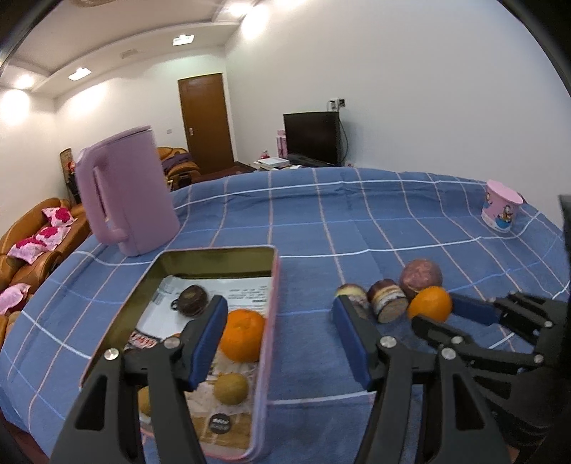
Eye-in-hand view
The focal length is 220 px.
Question: Of point (211,318) and point (113,126), which lies nearer to the camera?
Answer: point (211,318)

Question: Of the two, point (165,76) and point (124,210), which is closest to the camera?
Answer: point (124,210)

Question: please estimate depth for point (93,277)
[inches]
Answer: 10.7 in

Question: Quick one: point (186,131) or point (126,180), which is farther out from the camera?
Answer: point (186,131)

Question: Report the point-to-point distance between point (186,131) and point (165,76). [inches]
Answer: 50.1 in

Question: I'd like to know the distance between point (211,318) and point (126,180). [inches]
Answer: 12.2 in

Question: Using depth, how far is point (113,126) from point (124,210) in inches?
Answer: 165.1 in

